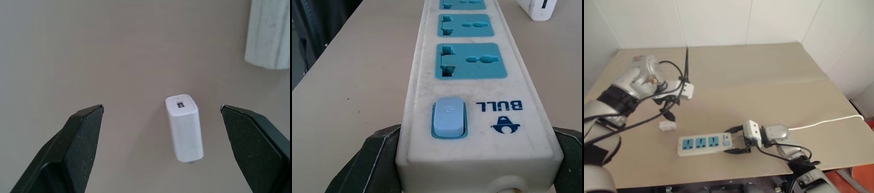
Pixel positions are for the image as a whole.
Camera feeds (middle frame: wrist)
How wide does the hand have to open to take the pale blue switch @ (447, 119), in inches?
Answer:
0.4 inches
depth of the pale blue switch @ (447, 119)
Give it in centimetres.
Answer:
8.3 centimetres
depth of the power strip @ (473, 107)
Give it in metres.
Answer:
0.092 metres
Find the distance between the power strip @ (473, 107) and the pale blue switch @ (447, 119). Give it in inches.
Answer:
0.6 inches
